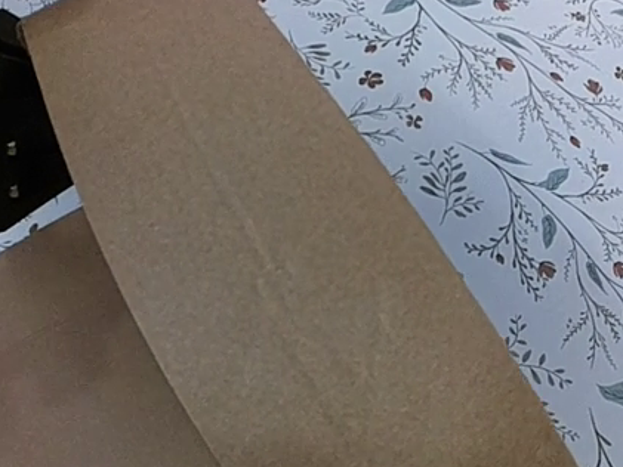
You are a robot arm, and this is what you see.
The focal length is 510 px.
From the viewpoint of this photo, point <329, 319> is 4in away.
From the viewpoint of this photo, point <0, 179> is 6in away.
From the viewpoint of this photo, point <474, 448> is 4in away.
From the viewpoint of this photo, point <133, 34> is 5in away.
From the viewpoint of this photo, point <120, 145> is 4in away.
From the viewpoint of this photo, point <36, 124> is 5in away.
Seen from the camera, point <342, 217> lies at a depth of 4in.
